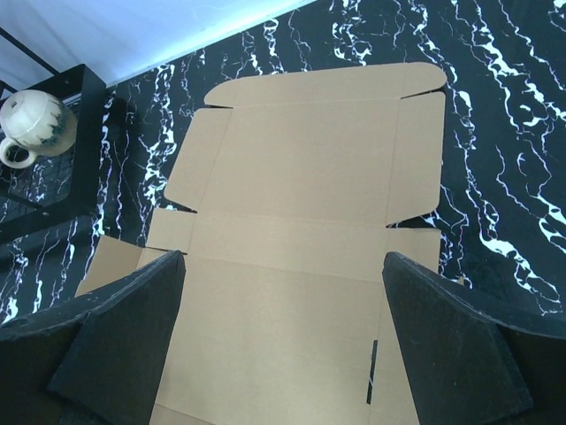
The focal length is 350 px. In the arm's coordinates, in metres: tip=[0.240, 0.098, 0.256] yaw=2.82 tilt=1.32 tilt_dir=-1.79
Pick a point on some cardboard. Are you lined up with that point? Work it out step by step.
Cardboard: at (297, 172)
Spot straight below the gripper: (369, 326)
Offset right in the picture ≈ -0.074 m
Offset up in the picture ≈ 0.198 m
Picture right, in the arm's axes = (cos(yaw), sin(yaw)) = (cos(2.82), sin(2.82)) = (-0.949, 0.316)
Picture up, in the arm's axes = (-sin(yaw), cos(yaw)) = (-0.316, -0.949)
Move = offset right × picture right + offset up × picture up = -0.074 × (-0.949, 0.316) + 0.198 × (-0.316, -0.949) = (0.008, -0.211) m
Target = tip + move = (0.240, 0.098) + (0.008, -0.211) = (0.248, -0.113) m
Length of the move = √(0.008² + (-0.211)²) = 0.211 m
Lined up (within 0.02 m)? 0.211 ≥ 0.02, so no
